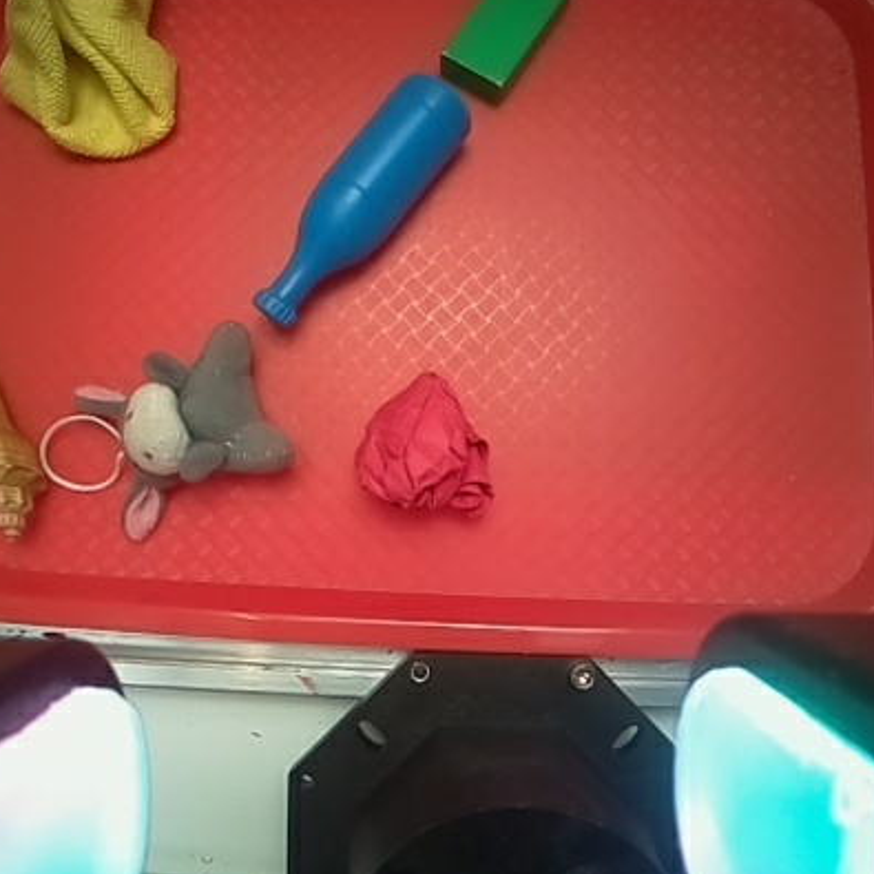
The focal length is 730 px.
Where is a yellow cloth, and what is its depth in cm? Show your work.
Position in the image: (87, 40)
Edges: (5, 54), (150, 35)
Size in the image = √((150 - 5)² + (54 - 35)²) = 146 px
Actual size ≈ 5.9 cm
Distance = focal length · actual size / size in the image = 730 · 5.9 / 146 = 29.5 cm
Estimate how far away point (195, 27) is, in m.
0.312
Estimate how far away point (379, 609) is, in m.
0.283
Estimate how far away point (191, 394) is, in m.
0.266
